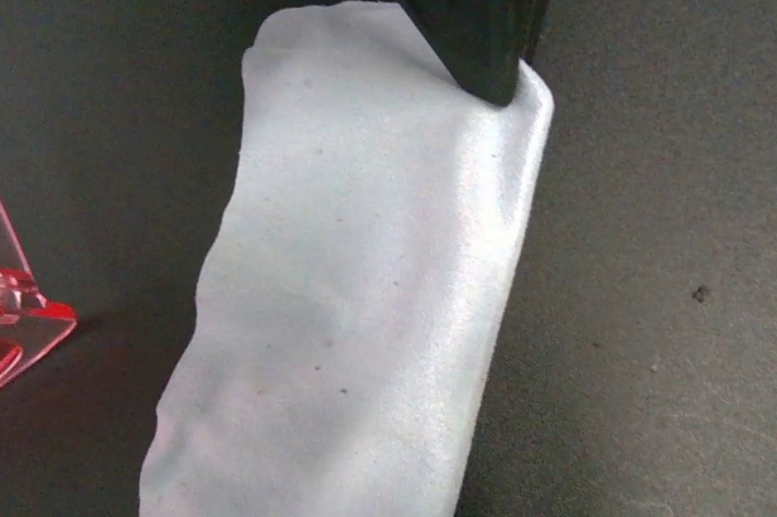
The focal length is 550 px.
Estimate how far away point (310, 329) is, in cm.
11.8
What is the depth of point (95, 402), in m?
0.13
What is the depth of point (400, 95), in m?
0.12
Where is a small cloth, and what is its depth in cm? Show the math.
Pixel: (300, 478)
Opposite edges: (202, 272), (494, 344)
Apparent size = sqrt((494 - 202)^2 + (344 - 272)^2) = 301 px
Real size: about 6.8 cm
Depth = focal length * real size / apparent size = 550 * 6.8 / 301 = 12.4 cm
